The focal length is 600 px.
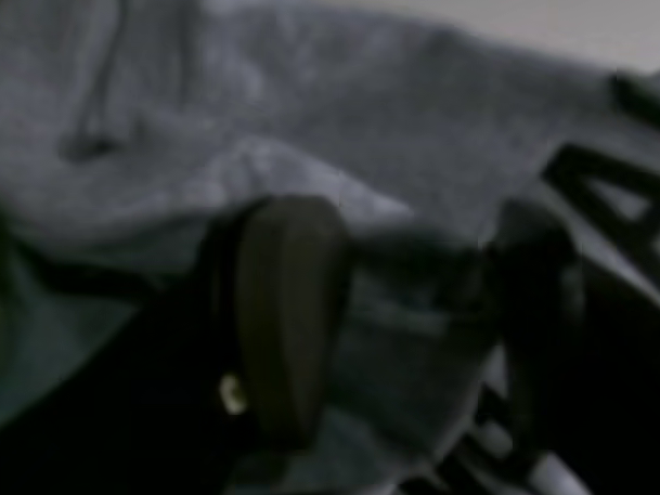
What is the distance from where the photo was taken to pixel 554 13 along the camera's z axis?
17.1cm

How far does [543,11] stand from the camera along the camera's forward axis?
0.172m

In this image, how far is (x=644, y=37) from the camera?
0.163 m

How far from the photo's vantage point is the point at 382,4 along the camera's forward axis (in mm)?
184

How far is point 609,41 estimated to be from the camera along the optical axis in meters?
0.165
